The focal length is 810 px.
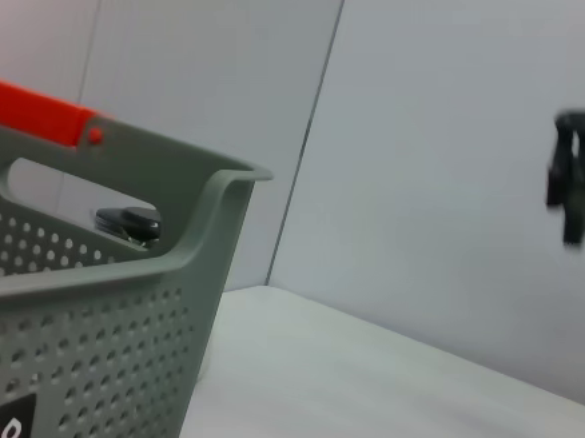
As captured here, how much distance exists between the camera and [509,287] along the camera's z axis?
0.89 meters

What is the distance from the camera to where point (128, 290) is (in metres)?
0.30

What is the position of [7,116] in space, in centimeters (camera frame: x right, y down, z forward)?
(-16.3, -5.8, 47.2)

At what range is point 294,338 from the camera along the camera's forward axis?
0.81 m

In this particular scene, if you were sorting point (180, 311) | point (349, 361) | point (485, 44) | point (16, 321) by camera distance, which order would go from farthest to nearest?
point (485, 44), point (349, 361), point (180, 311), point (16, 321)

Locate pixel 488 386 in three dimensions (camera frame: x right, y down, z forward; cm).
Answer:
(19.8, 17.0, 81.9)

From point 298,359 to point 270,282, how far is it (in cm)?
26.1

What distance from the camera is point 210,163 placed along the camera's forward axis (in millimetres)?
418

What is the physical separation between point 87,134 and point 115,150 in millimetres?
21

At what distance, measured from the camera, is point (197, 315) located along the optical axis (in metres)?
0.36

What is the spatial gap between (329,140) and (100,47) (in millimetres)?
390

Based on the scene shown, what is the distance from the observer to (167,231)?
1.413ft

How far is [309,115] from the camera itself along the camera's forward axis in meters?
0.96

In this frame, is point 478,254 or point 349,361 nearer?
point 349,361

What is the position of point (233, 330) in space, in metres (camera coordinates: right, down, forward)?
(-0.057, 0.108, 0.780)

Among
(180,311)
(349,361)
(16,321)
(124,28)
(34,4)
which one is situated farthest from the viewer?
(349,361)

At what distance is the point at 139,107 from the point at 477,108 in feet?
1.30

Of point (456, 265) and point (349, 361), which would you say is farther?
point (456, 265)

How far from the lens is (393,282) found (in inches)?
37.10

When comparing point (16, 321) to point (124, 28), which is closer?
point (16, 321)

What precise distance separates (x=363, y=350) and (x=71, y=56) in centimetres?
41.2

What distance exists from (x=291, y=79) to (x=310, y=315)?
26.3 centimetres

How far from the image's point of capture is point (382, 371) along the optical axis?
77.4 centimetres
